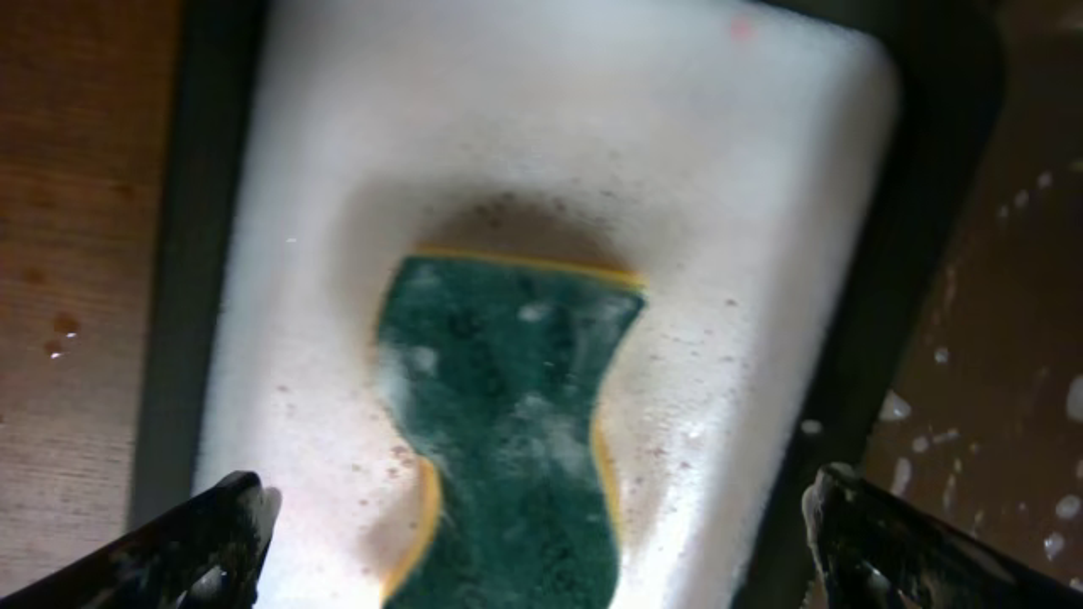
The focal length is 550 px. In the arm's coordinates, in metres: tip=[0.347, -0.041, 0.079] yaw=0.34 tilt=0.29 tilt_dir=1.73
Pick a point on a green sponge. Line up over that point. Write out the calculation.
Green sponge: at (501, 330)
Spot straight below the gripper: (528, 392)
Offset right in the image ~ -0.008 m
Offset up in the image ~ 0.018 m
Image right, in the arm's axes = (cos(yaw), sin(yaw)) = (cos(0.34), sin(0.34)) = (0.943, 0.333)
Image up, in the arm's axes = (-sin(yaw), cos(yaw)) = (-0.333, 0.943)
Move = offset right * image right + offset up * image up = -0.008 * (0.943, 0.333) + 0.018 * (-0.333, 0.943) = (-0.014, 0.014) m
New position = tip + move = (0.347, -0.041) + (-0.014, 0.014) = (0.333, -0.027) m
Length of the move = sqrt((-0.014)**2 + 0.014**2) = 0.01980 m
Already lined up (within 0.02 m)? 0.01980 < 0.02, so yes
